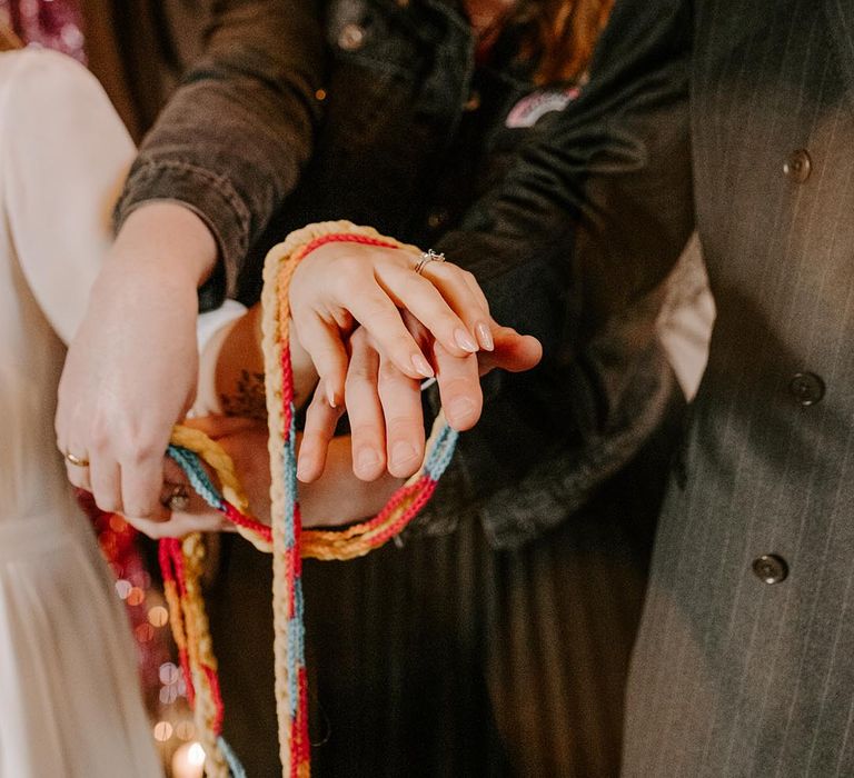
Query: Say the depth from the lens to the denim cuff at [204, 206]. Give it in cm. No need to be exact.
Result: Roughly 65 cm.
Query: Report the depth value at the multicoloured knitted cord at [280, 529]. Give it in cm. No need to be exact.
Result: Somewhere near 64 cm.
